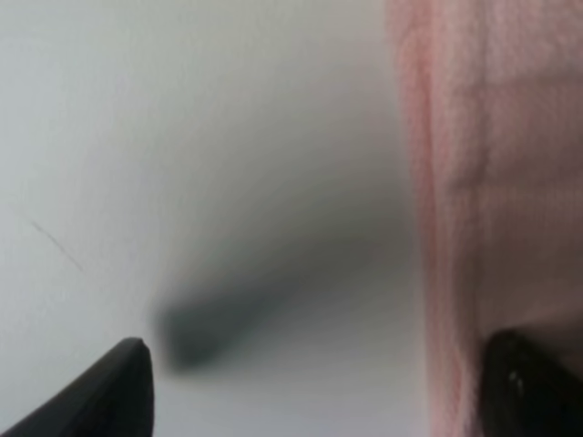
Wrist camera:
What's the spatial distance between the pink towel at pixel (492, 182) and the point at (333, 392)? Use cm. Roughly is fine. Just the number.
6
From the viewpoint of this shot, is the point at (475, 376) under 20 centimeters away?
Yes.
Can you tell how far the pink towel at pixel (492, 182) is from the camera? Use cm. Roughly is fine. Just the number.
10
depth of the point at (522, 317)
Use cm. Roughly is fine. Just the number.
11
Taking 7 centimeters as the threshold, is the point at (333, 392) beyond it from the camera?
Yes.
